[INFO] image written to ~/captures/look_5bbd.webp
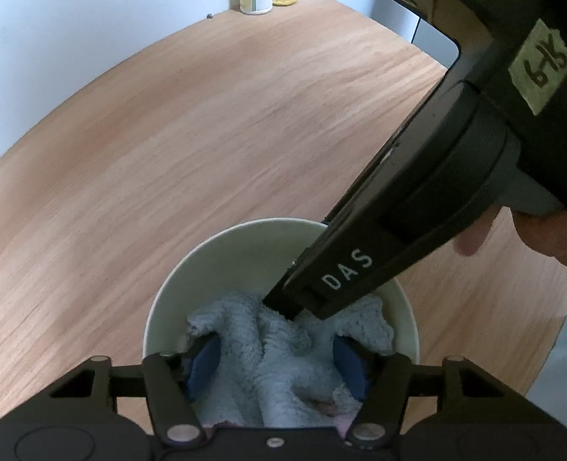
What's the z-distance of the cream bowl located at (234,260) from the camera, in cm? 14.6 cm.
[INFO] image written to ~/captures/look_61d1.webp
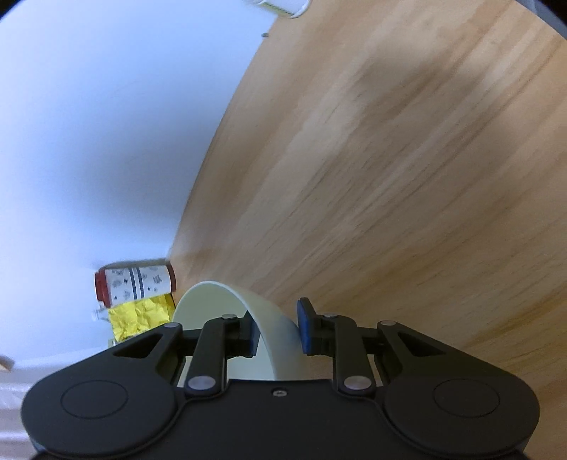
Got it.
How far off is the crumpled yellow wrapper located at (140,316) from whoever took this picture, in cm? 59.5 cm.
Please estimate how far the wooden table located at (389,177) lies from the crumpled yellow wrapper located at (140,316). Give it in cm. 64.4 cm.
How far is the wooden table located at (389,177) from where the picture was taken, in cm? 16.6 cm.
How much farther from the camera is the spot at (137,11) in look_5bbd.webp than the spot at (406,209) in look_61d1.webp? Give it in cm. 9.5 cm.
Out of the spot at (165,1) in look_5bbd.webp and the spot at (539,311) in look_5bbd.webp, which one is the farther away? The spot at (165,1) in look_5bbd.webp.
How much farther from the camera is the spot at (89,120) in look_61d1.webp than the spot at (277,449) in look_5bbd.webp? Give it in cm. 18.3 cm.
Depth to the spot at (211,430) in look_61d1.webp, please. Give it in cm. 4.2 cm.
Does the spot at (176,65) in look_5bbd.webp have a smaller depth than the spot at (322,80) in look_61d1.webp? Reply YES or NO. NO.
